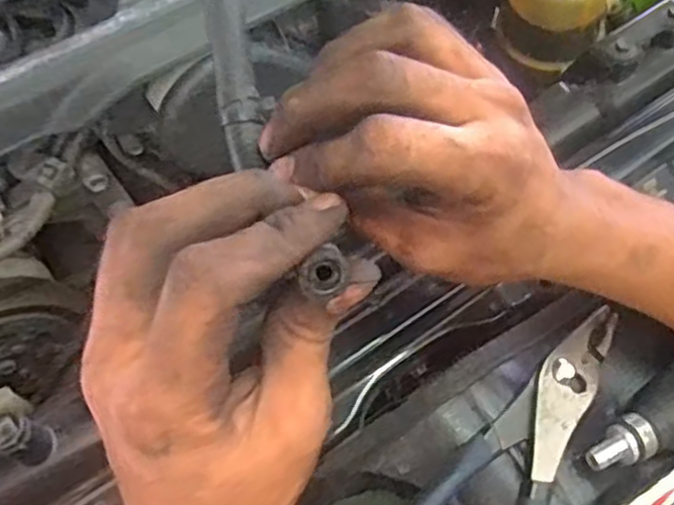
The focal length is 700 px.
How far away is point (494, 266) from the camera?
28.1cm

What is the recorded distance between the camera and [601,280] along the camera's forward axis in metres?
0.305

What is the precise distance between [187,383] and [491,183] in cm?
11.5

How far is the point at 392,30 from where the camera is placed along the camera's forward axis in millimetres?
242

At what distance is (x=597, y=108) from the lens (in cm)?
44.4

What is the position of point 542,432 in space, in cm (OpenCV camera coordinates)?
(9.9, 8.6, 32.4)

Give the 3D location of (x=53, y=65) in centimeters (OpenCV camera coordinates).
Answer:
(-17.1, -11.8, 47.2)

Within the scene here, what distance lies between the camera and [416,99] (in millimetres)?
232

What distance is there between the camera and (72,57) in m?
0.474

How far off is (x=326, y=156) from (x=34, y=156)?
36.2 centimetres

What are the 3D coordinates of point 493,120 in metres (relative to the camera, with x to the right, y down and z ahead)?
(0.056, -0.047, 0.241)

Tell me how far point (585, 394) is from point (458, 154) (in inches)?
6.72

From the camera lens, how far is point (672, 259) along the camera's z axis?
0.965ft

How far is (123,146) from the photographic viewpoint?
1.787 ft

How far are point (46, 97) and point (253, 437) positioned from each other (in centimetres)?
32.6

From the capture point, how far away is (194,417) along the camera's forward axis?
21.2 centimetres

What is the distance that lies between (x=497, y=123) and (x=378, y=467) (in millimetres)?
184

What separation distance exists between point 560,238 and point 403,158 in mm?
102
